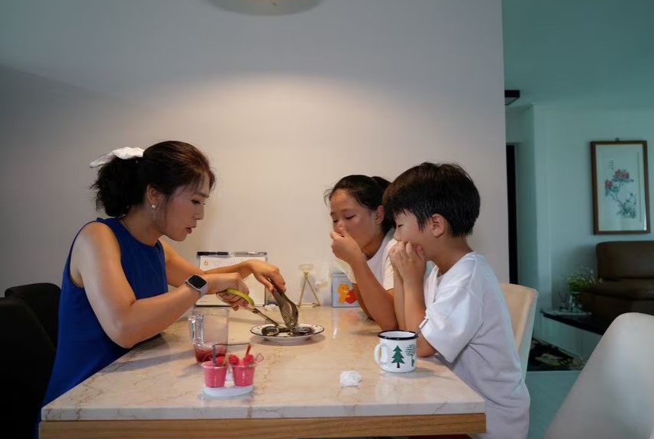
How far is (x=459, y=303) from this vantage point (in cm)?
105

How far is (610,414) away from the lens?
0.98 meters

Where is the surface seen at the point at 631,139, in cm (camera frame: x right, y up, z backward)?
(355, 93, -565)

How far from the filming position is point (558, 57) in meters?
4.07

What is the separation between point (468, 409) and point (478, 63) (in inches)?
70.9

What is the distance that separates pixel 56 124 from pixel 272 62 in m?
1.02

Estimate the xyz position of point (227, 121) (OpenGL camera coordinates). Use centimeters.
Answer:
(-45, 45, -217)

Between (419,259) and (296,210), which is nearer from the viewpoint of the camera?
(419,259)

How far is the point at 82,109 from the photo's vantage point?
215 centimetres

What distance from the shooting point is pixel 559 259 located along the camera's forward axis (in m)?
5.48

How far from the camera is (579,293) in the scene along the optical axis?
16.5ft

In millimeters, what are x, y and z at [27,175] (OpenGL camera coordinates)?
(-1365, 198, -2131)

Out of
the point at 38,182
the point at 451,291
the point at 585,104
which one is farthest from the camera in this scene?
the point at 585,104

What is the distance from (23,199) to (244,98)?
110 cm

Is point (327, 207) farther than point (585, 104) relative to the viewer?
No

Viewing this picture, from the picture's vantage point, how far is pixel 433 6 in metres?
2.21

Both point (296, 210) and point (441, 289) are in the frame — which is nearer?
point (441, 289)

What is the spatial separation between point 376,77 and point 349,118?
229 millimetres

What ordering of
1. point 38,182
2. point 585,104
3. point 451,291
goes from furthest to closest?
point 585,104 > point 38,182 > point 451,291

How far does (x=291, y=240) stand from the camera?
216 centimetres

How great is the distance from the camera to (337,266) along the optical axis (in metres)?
2.07

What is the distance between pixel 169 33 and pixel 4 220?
1.13 m

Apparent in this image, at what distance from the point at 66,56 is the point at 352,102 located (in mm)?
1326
